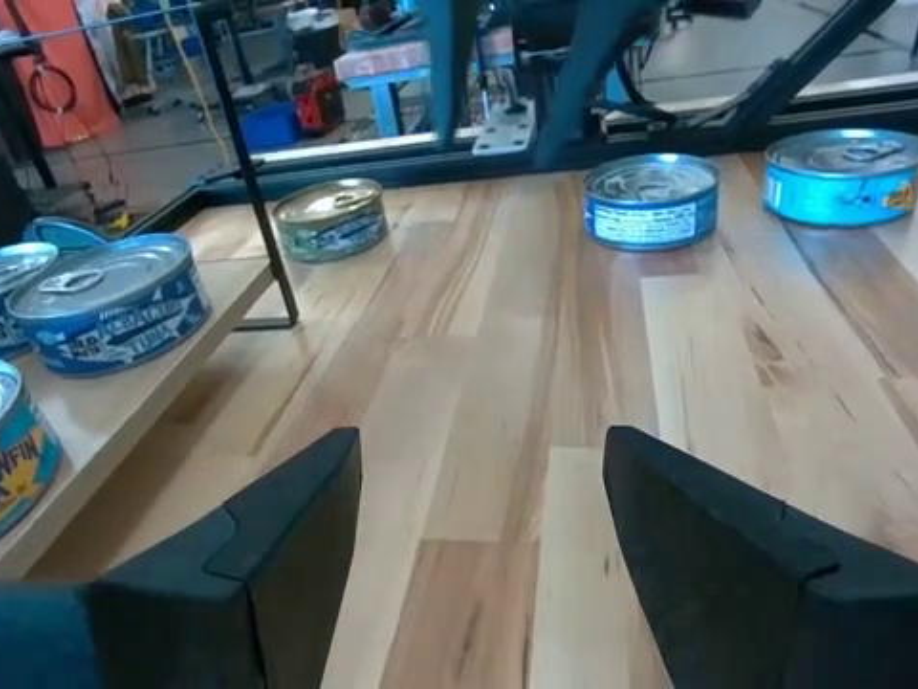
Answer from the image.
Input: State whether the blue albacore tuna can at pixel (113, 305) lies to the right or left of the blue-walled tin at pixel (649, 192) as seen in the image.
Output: left
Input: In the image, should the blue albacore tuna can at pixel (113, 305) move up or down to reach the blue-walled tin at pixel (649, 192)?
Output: up
